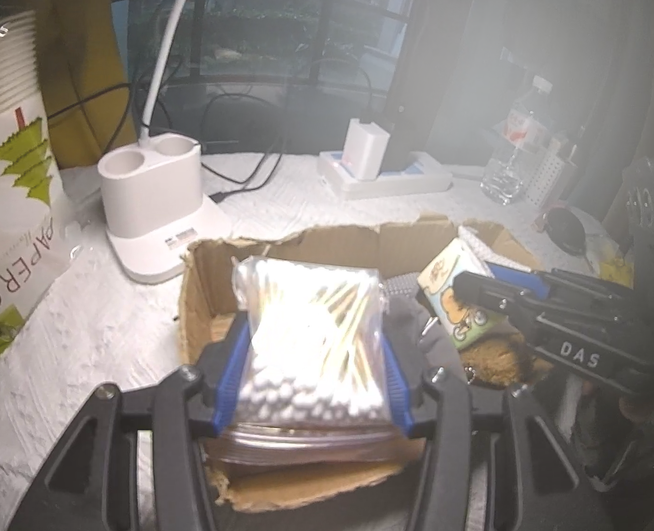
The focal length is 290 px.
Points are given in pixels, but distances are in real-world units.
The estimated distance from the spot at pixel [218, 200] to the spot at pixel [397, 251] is 17.8 cm.
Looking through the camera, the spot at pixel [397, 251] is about 20.2 cm away.
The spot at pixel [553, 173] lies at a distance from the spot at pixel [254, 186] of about 50.1 cm.
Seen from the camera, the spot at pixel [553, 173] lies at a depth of 38.0 cm.
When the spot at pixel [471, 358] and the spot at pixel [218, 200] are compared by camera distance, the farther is the spot at pixel [218, 200].
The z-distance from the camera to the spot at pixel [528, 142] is 32.4 cm.
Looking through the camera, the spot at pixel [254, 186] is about 29.8 cm away.
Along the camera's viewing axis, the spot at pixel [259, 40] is 29.8 cm out.
